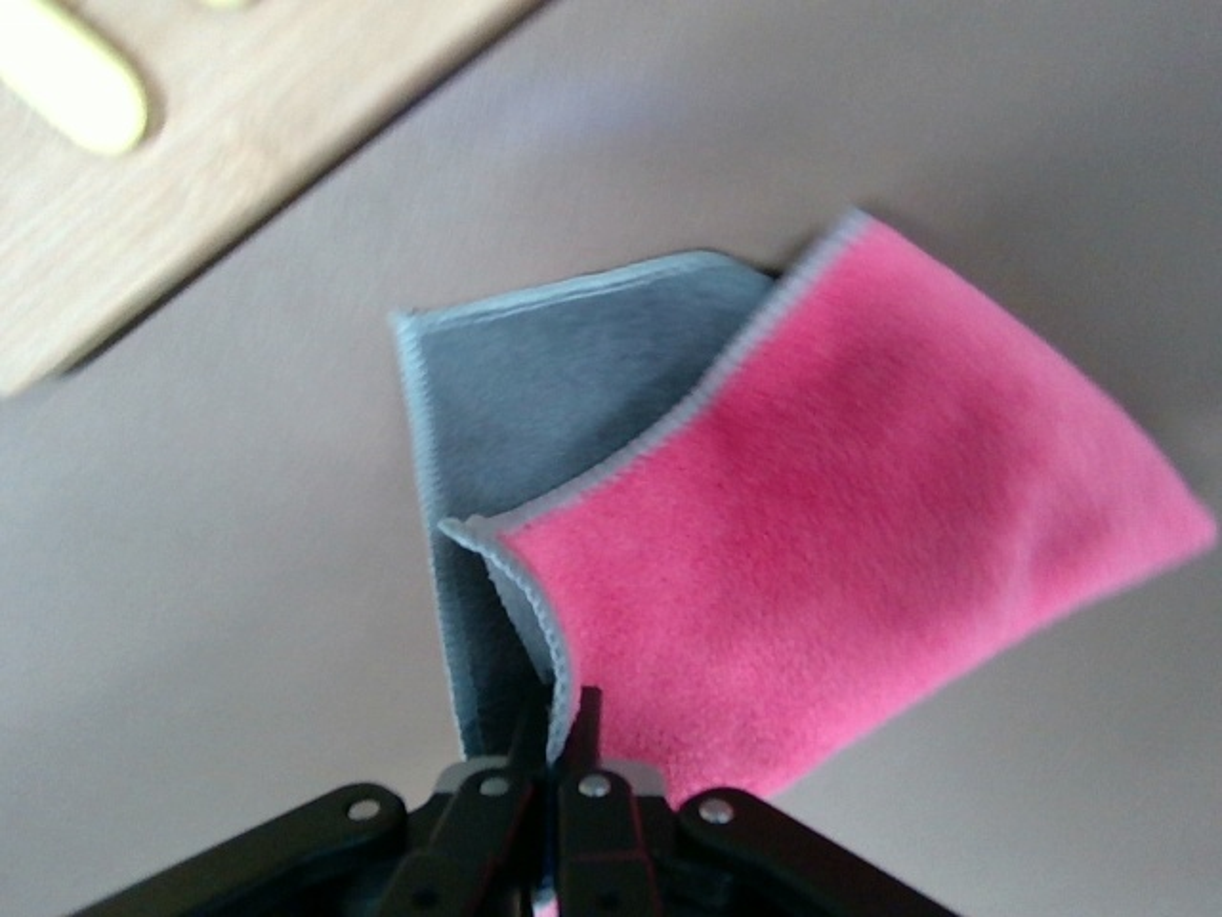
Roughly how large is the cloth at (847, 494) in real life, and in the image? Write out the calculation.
Real span ≈ 19.1 cm
Edges: (440, 590), (1137, 427)
Span in the image = sqrt((1137 - 440)^2 + (590 - 427)^2) = 716 px
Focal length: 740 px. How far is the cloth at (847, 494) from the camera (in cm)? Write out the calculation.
Depth = focal length * real span / span in the image = 740 * 19.1 / 716 = 19.7 cm
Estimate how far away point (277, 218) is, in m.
0.199
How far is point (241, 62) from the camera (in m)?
0.174
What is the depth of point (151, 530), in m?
0.240
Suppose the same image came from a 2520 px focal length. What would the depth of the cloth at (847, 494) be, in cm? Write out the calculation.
Depth = focal length * real span / span in the image = 2520 * 19.1 / 716 = 67.2 cm
